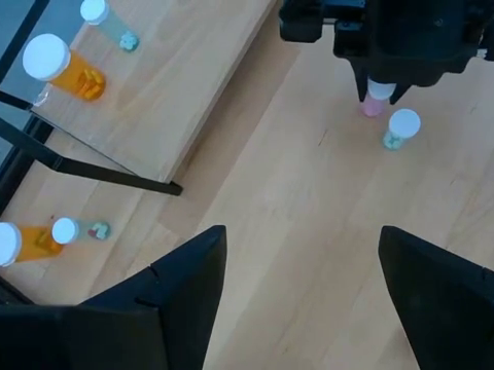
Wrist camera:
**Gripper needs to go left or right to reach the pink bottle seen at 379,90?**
The pink bottle seen at 379,90 is positioned to the gripper's right.

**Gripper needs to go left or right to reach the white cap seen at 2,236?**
The white cap seen at 2,236 is positioned to the gripper's left.

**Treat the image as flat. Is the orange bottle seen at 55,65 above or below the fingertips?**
In the image, the orange bottle seen at 55,65 is above the fingertips.

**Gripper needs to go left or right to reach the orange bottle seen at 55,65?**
The orange bottle seen at 55,65 is positioned to the gripper's left.

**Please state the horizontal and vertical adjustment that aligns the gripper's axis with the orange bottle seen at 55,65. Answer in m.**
The alignment correction needed for the orange bottle seen at 55,65 in the gripper's own frame is 0.216 metres left and 0.058 metres up.

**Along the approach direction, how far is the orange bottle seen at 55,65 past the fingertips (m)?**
Along the tool axis, the orange bottle seen at 55,65 sits beyond the tool tip by 0.236 metres.

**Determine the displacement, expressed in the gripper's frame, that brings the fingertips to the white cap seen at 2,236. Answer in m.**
The fingertips will meet the white cap seen at 2,236 after a gripper-frame move of 0.293 metres left, 0.110 metres down and 0.209 metres forward.

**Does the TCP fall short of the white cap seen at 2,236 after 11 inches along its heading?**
no

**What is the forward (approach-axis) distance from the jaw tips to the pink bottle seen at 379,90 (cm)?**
The gripper's remaining advance to be level with the pink bottle seen at 379,90 is 21.9 centimetres.

